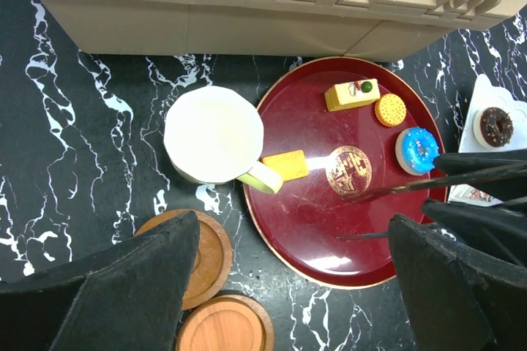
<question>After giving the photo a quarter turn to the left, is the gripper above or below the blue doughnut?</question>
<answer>Below</answer>
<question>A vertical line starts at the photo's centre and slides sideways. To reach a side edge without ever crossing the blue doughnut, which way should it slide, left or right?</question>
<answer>Left</answer>
